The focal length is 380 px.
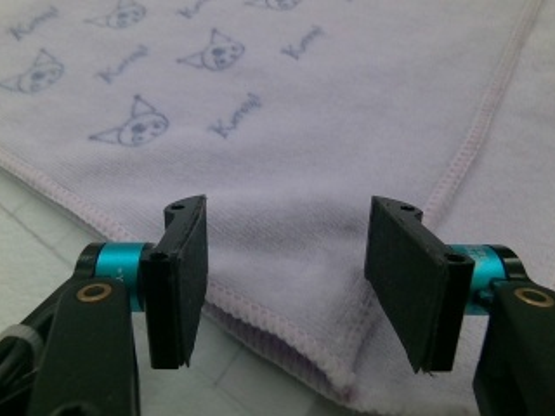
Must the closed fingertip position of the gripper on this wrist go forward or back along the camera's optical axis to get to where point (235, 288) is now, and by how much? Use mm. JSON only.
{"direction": "back", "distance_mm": 18}

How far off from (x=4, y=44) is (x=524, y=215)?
8.80 inches

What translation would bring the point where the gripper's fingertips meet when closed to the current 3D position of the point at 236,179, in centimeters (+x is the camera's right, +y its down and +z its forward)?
(-1.5, -1.7, 1.0)

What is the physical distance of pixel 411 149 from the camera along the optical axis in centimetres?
13.7

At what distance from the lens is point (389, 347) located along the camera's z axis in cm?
9.0

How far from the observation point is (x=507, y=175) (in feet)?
0.415

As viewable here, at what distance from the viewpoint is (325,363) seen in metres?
0.085

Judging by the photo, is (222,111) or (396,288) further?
(222,111)

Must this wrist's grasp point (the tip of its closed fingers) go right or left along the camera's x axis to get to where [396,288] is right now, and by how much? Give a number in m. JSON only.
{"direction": "right", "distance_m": 0.024}

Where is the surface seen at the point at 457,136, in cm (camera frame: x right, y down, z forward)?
(6.5, -2.6, 14.2)

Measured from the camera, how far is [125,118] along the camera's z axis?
0.475 ft

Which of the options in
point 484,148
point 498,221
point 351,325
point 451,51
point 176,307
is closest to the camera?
point 176,307

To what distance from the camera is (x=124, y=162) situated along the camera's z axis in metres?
0.129

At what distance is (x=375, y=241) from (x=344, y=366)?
3.1 cm

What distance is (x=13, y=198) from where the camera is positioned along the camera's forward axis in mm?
132

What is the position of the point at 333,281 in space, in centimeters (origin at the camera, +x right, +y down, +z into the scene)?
(1.4, 1.9, 9.8)

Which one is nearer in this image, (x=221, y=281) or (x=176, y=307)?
(x=176, y=307)

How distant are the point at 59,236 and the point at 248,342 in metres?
0.077

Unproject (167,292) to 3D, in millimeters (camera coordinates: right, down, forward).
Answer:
(-21, 16, 69)

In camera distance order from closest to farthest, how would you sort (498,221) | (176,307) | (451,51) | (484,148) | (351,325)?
(176,307)
(351,325)
(498,221)
(484,148)
(451,51)

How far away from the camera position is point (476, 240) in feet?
0.353

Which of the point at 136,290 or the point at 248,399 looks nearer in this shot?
the point at 136,290

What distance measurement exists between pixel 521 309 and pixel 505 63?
5.80 inches

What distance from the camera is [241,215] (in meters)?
0.110

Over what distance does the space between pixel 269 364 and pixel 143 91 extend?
0.401 feet

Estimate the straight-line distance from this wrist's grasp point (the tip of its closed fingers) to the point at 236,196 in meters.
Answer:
0.018

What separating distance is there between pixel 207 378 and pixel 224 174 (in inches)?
2.47
